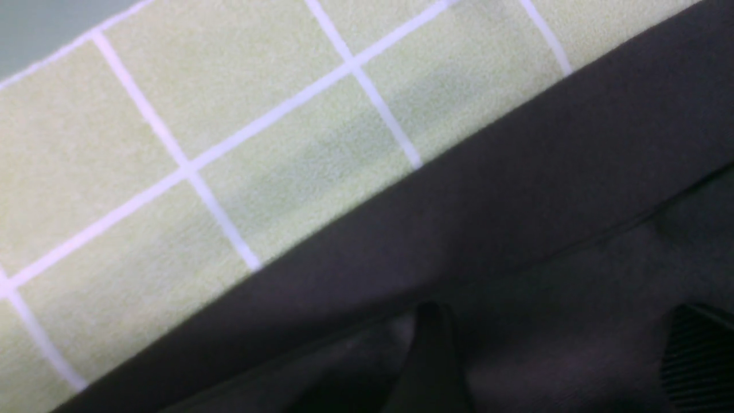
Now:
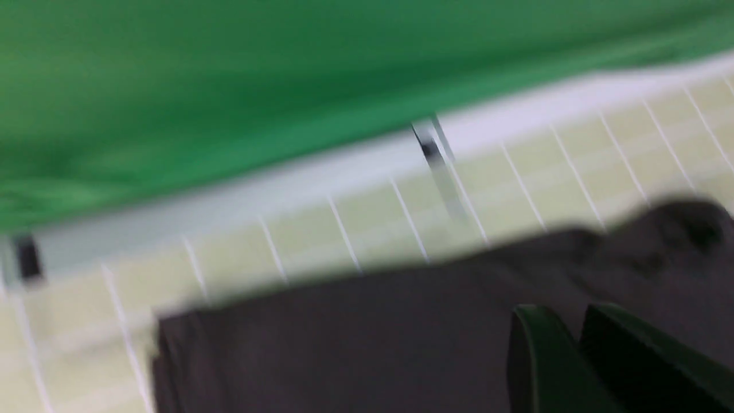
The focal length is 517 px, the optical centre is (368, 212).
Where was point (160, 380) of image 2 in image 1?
out of view
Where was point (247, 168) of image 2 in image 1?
out of view
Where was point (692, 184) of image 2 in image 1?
out of view
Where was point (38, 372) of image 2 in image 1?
out of view
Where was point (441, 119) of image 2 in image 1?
out of view
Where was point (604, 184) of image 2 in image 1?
out of view
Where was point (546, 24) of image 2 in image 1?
out of view
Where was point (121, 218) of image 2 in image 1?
out of view
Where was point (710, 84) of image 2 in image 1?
out of view
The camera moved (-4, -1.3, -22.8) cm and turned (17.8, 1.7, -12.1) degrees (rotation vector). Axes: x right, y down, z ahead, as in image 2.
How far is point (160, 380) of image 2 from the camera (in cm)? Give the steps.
In image 1: out of view, so can't triangulate
Depth by eye ≈ 29.8 cm
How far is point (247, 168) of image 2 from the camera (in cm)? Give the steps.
In image 1: out of view, so can't triangulate
Depth by eye ≈ 33.2 cm
